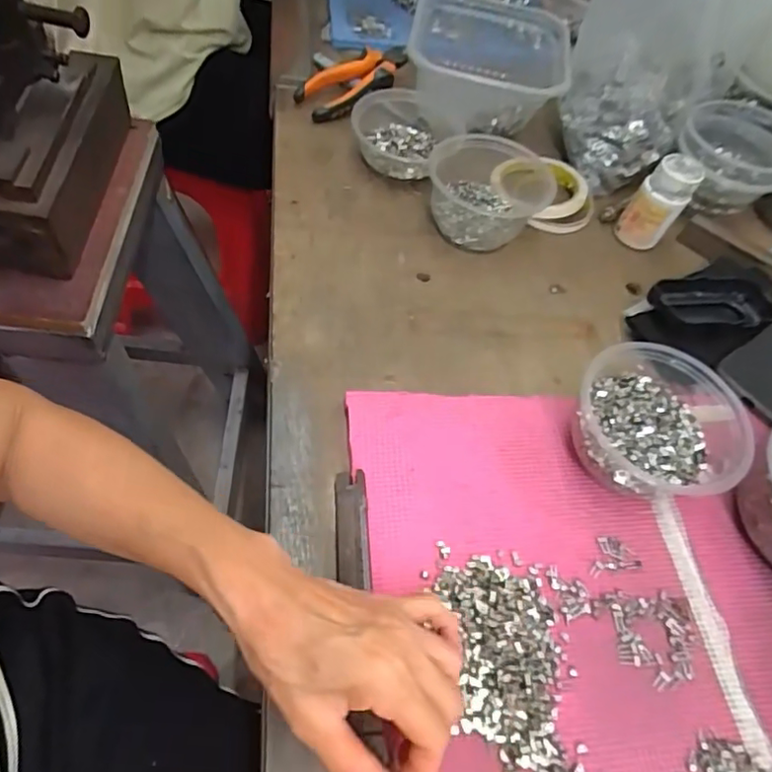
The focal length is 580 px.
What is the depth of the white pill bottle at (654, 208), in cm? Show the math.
Opposite edges: (692, 157), (626, 246)
Physical size across the view ≈ 10.7 cm
Apparent size = √((692 − 626)² + (246 − 157)²) = 111 px
Distance = focal length × physical size / apparent size = 580 × 10.7 / 111 = 55.9 cm
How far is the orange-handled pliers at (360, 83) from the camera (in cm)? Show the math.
Opposite edges: (311, 116), (407, 56)
Physical size across the view ≈ 12.7 cm
Apparent size = √((407 − 311)² + (116 − 56)²) = 113 px
Distance = focal length × physical size / apparent size = 580 × 12.7 / 113 = 65.2 cm
